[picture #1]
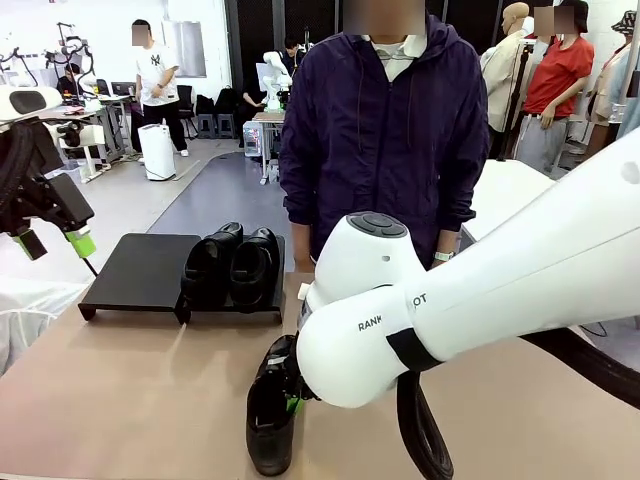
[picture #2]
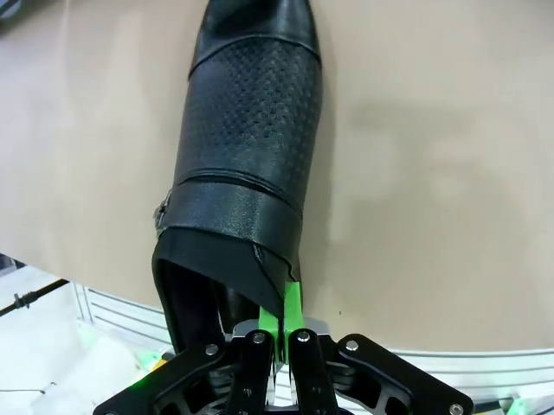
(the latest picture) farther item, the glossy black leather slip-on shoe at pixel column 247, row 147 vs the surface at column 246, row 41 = The surface at column 246, row 41
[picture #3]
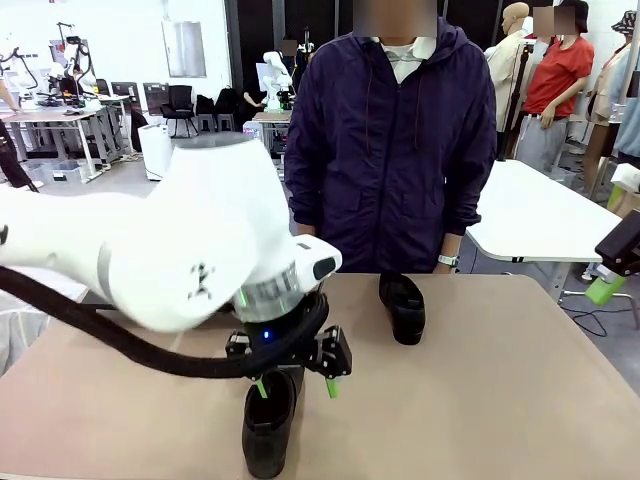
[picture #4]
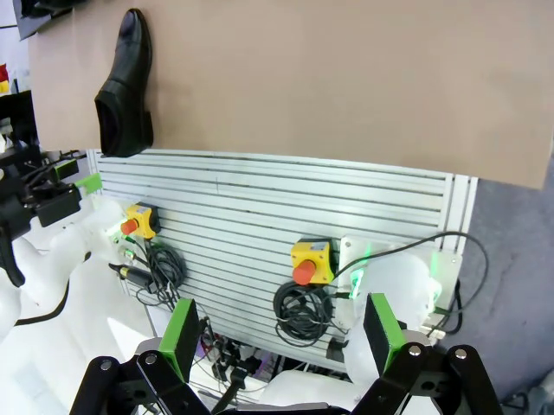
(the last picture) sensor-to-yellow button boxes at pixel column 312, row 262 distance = 23 in
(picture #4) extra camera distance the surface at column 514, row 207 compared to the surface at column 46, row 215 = 30 in
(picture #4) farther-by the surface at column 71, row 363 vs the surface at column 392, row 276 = 17 in
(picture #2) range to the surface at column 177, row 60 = 8 in
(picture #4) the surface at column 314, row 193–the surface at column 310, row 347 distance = 17 in
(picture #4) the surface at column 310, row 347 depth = 30 in
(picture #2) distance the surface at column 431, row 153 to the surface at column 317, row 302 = 5 in
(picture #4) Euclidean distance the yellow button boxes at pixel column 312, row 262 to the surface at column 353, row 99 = 13 in
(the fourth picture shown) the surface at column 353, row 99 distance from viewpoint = 15 in
